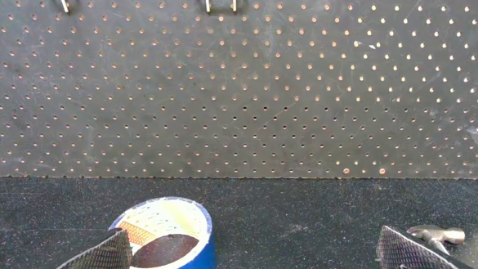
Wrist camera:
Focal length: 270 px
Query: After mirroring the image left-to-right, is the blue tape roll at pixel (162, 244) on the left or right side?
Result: Right.
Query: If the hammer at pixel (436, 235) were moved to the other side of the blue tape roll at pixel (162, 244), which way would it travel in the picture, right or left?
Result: Left.
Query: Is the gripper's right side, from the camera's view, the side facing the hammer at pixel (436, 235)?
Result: Yes.
